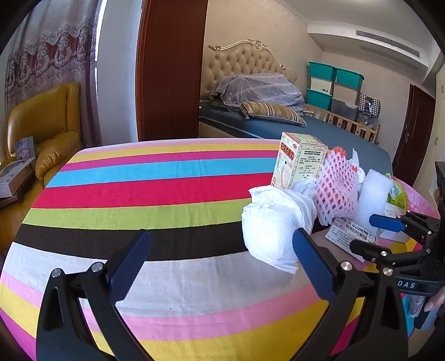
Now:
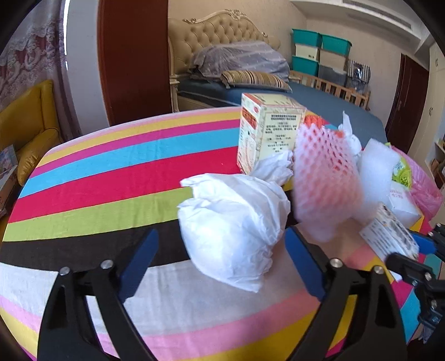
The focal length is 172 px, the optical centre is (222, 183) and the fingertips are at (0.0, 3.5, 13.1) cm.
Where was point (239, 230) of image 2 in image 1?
[289, 223]
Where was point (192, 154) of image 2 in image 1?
[234, 175]
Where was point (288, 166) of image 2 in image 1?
[314, 187]
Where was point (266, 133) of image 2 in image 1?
[299, 163]
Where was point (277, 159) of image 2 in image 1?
[307, 182]
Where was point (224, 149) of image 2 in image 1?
[262, 174]
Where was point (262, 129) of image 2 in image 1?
[298, 160]
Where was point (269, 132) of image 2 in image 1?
[302, 163]
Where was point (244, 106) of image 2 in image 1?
[284, 142]
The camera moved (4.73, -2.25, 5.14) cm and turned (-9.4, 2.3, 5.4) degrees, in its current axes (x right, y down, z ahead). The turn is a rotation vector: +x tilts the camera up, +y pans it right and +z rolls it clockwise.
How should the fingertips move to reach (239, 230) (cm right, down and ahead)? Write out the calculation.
Same point in image 1: (289, 223)
Lens distortion: too large to triangulate
Depth ~ 10.2 cm
Right of the camera = (x - centre x) * depth / focal length = (239 - 222) * 10.2 / 172 = 1.0 cm
Down from the camera = (y - centre y) * depth / focal length = (230 - 183) * 10.2 / 172 = 2.8 cm
From the fingertips = (right, down, depth) - fingertips = (1.0, 2.8, 10.2) - (0.0, 3.5, 13.1) = (1.0, -0.7, -2.9) cm
If I closed now, would that point be between the fingertips? maybe
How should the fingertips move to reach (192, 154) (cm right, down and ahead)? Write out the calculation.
Same point in image 1: (234, 175)
Lens distortion: small
With the camera's turn undone = (234, 175) rotated by (9.4, -2.3, -5.4) degrees = (225, 146)
Shift in x = 225 - 192 = 33 px
Pixels from centre = 225 - 222 = 3 px
Depth = (focal length * move right - pixels from centre * move ahead) / shift = (172 * 4.73 - 3 * 5.14) / 33 = (813.56 - 15.42) / 33 = 798.14 / 33 = 24.2 cm
Right of the camera = (x - centre x) * depth / focal length = (192 - 222) * 24.2 / 172 = -4.2 cm
Down from the camera = (y - centre y) * depth / focal length = (154 - 183) * 24.2 / 172 = -4.1 cm
From the fingertips = (right, down, depth) - fingertips = (-4.2, -4.1, 24.2) - (0.0, 3.5, 13.1) = (-4.2, -7.6, 11.1) cm
If I closed now, would that point be between the fingertips? no
